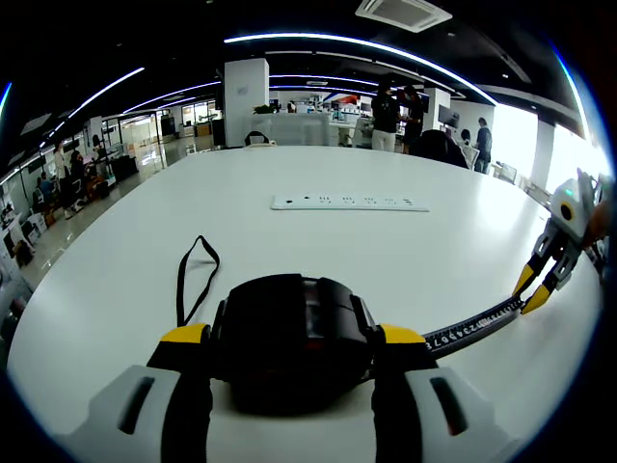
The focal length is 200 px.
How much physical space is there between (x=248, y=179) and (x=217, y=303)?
337mm

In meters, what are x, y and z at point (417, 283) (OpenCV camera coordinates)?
(0.125, 0.053, 0.189)

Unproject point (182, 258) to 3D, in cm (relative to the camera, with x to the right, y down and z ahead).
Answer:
(-13.2, 2.8, 19.7)

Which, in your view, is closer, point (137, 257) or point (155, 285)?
point (155, 285)

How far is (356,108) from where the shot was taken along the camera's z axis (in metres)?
5.211

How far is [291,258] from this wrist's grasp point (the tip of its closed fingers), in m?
0.113

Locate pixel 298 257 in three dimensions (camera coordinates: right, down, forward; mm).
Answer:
(-4, 26, 225)

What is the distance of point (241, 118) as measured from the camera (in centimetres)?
451.0

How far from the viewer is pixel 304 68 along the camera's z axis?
15.643 ft

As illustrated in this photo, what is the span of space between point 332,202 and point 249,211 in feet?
0.460

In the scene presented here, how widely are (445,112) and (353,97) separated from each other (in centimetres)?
345.0

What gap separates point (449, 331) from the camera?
128mm

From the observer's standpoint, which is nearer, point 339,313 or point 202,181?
point 339,313

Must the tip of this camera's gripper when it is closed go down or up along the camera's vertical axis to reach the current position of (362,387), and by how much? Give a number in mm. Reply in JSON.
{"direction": "down", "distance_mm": 49}

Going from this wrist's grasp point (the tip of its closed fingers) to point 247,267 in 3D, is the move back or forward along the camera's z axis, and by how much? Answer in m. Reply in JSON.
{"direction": "forward", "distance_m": 0.094}

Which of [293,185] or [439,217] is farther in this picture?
[293,185]

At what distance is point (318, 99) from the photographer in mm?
5309

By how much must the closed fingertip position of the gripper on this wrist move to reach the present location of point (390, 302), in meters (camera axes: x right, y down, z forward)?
(0.081, 0.006, 0.056)

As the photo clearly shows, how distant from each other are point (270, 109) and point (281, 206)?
3328 millimetres

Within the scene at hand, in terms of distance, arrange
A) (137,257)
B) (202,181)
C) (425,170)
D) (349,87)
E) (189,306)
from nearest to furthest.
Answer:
(189,306), (137,257), (202,181), (425,170), (349,87)

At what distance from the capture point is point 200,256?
22.1 cm

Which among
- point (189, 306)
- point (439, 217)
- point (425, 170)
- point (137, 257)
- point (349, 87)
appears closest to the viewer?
point (189, 306)

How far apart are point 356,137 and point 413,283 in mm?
3117

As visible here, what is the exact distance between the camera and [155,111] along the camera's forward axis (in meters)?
4.243

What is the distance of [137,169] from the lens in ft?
11.234

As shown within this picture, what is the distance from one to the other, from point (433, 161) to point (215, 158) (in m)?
1.000

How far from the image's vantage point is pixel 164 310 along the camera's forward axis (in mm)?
153
